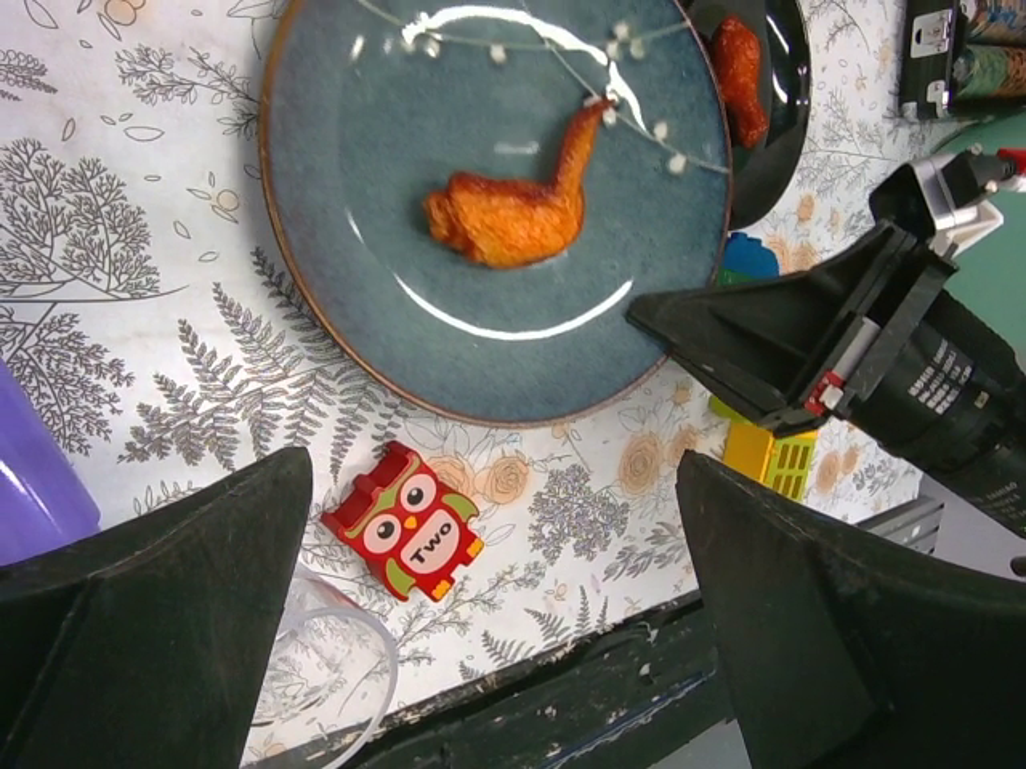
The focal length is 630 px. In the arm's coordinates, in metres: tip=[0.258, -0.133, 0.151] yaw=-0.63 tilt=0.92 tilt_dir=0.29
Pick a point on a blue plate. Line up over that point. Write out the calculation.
Blue plate: at (393, 95)
Where the gripper would land: (291, 384)
Gap right in the picture ≈ 0.039 m
Gap up in the picture ≈ 0.110 m
Picture right, in the arm's axes = (cos(yaw), sin(yaw)) = (cos(-0.63), sin(-0.63)) = (0.808, -0.589)
Picture up, in the arm's axes = (-sin(yaw), cos(yaw)) = (0.589, 0.808)
Move = gap right × picture right + gap up × picture up = 0.039 × (0.808, -0.589) + 0.110 × (0.589, 0.808) = (0.096, 0.066) m
Goal = tip + move = (0.258, -0.133) + (0.096, 0.066) = (0.354, -0.067) m
Length of the move = √(0.096² + 0.066²) = 0.116 m
Lined up already (within 0.02 m)? 0.116 ≥ 0.02, so no
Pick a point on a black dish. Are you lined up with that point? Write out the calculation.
Black dish: at (763, 169)
Where the gripper would land: (291, 384)
Gap right in the picture ≈ 0.292 m
Gap up in the picture ≈ 0.107 m
Picture right, in the arm's axes = (cos(yaw), sin(yaw)) = (cos(-0.63), sin(-0.63)) = (0.808, -0.589)
Picture up, in the arm's axes = (-sin(yaw), cos(yaw)) = (0.589, 0.808)
Move = gap right × picture right + gap up × picture up = 0.292 × (0.808, -0.589) + 0.107 × (0.589, 0.808) = (0.299, -0.086) m
Goal = tip + move = (0.258, -0.133) + (0.299, -0.086) = (0.557, -0.219) m
Length of the move = √(0.299² + (-0.086)²) = 0.311 m
Lined up (within 0.02 m)? 0.311 ≥ 0.02, so no
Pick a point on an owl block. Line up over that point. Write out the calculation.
Owl block: at (401, 519)
Where the gripper would land: (291, 384)
Gap right in the picture ≈ 0.038 m
Gap up in the picture ≈ -0.063 m
Picture right, in the arm's axes = (cos(yaw), sin(yaw)) = (cos(-0.63), sin(-0.63)) = (0.808, -0.589)
Picture up, in the arm's axes = (-sin(yaw), cos(yaw)) = (0.589, 0.808)
Move = gap right × picture right + gap up × picture up = 0.038 × (0.808, -0.589) + (-0.063) × (0.589, 0.808) = (-0.006, -0.073) m
Goal = tip + move = (0.258, -0.133) + (-0.006, -0.073) = (0.252, -0.206) m
Length of the move = √((-0.006)² + (-0.073)²) = 0.073 m
Lined up already (within 0.02 m)? 0.073 ≥ 0.02, so no
